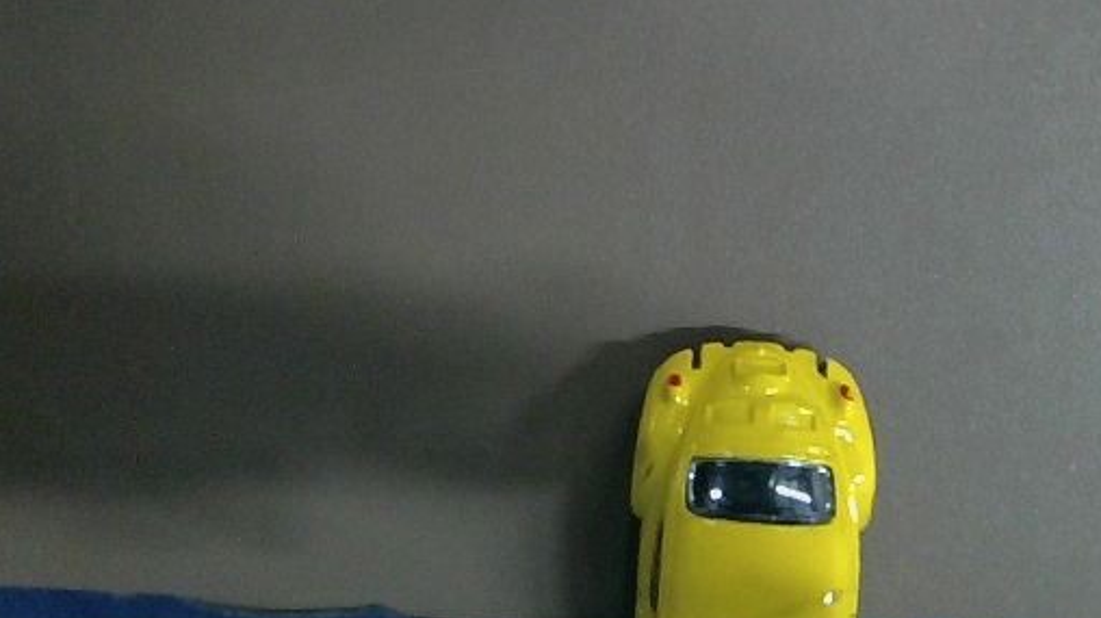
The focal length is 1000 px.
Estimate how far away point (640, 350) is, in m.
0.21
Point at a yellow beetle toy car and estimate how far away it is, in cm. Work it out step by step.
Position in the image: (755, 475)
Endpoints: (637, 557), (858, 572)
Span in pixels = √((858 − 637)² + (572 − 557)²) = 222 px
Real span ≈ 4.1 cm
Distance = focal length × real span ÷ span in pixels = 1000 × 4.1 ÷ 222 = 18.5 cm
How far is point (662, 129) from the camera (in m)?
0.20
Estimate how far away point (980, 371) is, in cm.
20.9
